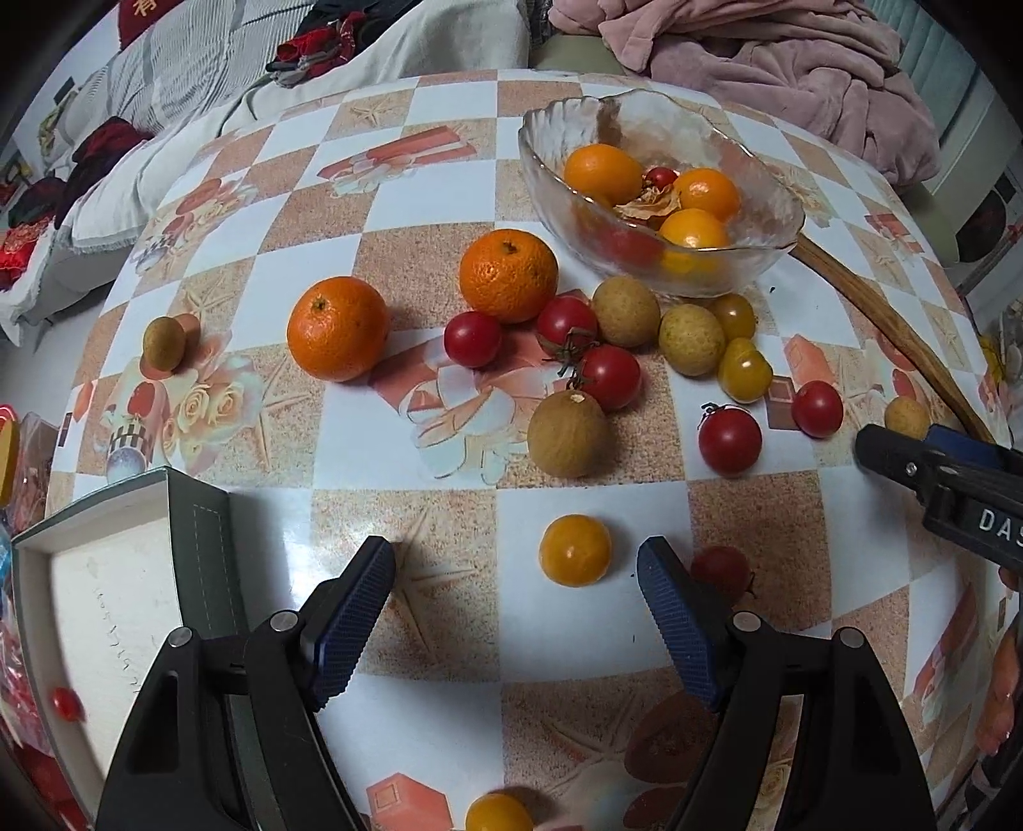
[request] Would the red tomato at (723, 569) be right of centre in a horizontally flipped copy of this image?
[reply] no
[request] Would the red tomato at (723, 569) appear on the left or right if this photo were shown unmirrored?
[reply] right
